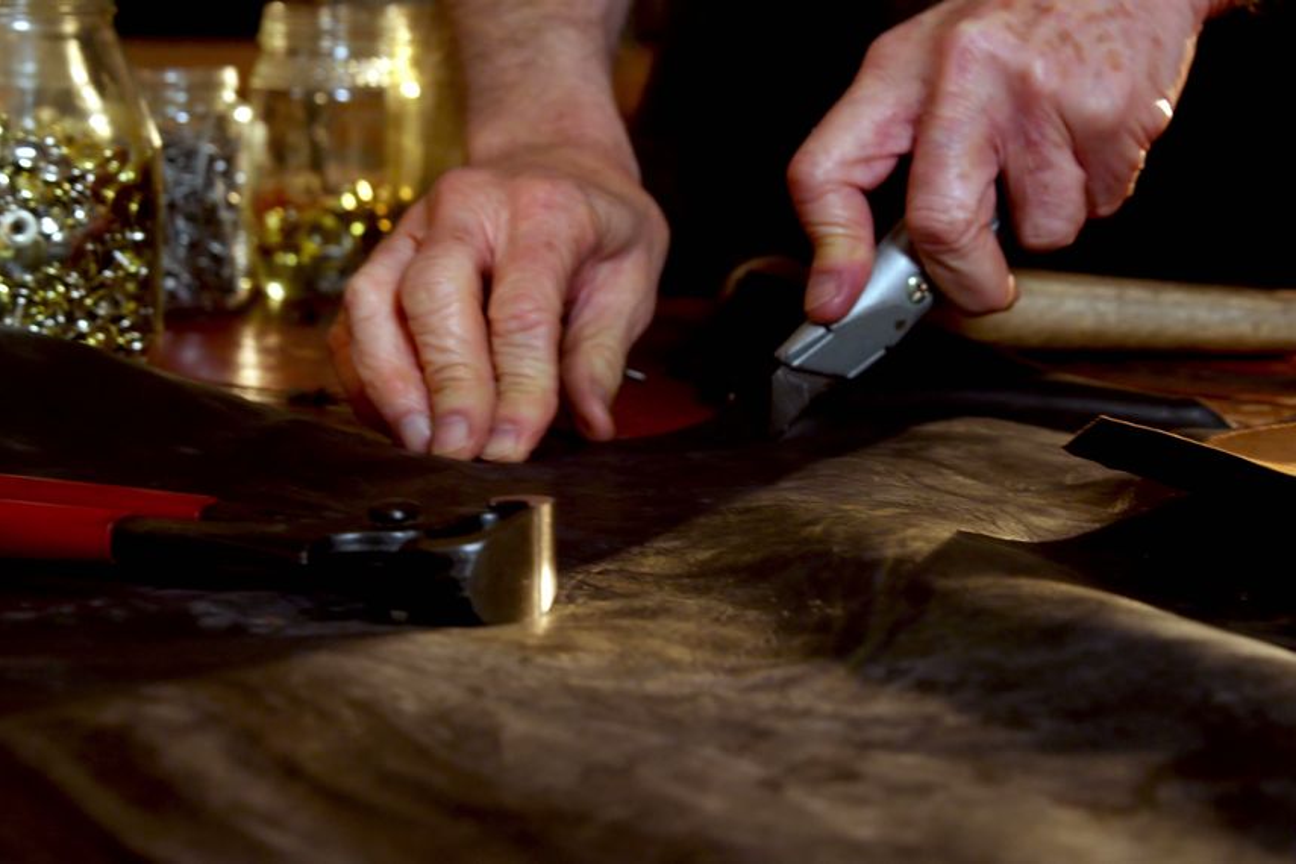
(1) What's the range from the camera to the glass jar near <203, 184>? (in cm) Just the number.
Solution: 140
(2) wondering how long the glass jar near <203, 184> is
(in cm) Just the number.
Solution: 12
